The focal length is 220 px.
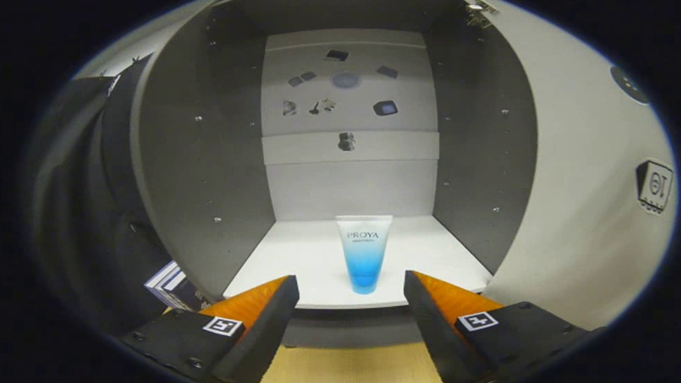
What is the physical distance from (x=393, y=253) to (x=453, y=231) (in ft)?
0.473

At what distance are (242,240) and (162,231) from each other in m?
0.192

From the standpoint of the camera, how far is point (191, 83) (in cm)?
18.2

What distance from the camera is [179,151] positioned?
0.181 metres

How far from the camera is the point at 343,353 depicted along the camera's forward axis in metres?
0.332

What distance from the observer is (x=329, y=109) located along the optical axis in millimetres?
470

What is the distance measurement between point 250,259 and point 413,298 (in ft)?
1.026

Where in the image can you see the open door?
[565, 173]

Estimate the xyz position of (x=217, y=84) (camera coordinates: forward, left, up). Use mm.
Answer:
(245, 190, 168)

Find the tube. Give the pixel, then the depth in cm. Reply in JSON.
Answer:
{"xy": [364, 253], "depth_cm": 24.7}

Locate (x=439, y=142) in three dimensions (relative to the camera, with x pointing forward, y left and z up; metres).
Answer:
(0.438, -0.236, 0.112)

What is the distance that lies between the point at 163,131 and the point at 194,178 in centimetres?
8.2

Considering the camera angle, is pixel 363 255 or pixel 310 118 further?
pixel 310 118

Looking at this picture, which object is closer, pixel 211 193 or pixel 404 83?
pixel 211 193

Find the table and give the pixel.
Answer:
(351, 373)

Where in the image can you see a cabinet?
(344, 269)

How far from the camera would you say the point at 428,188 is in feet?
1.593

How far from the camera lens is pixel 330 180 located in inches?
19.80

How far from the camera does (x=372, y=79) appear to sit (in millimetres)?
442

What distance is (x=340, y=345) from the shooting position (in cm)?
34.8
